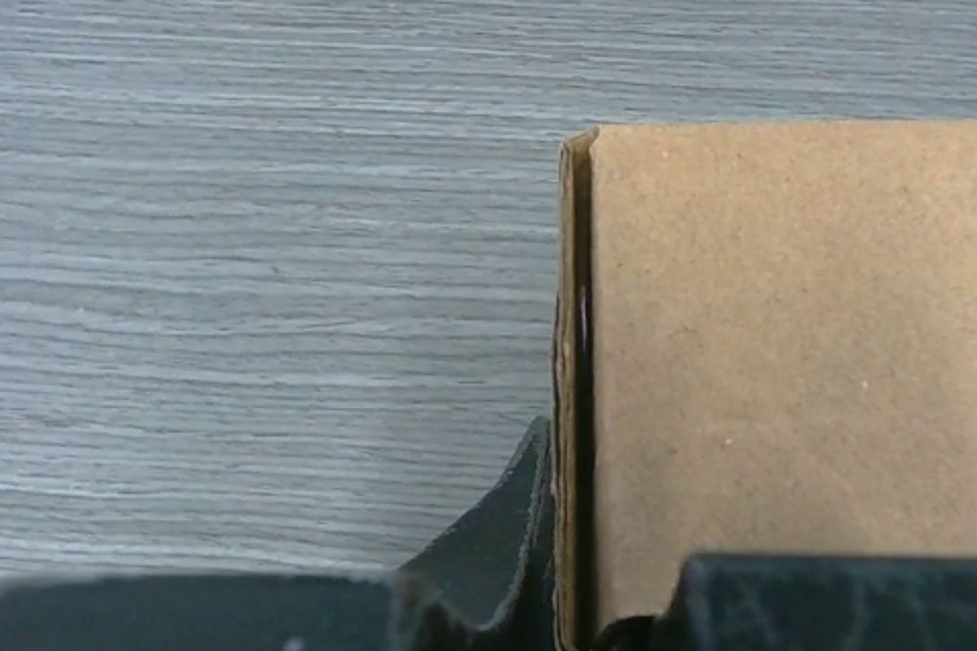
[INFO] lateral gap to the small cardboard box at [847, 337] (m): 0.026 right
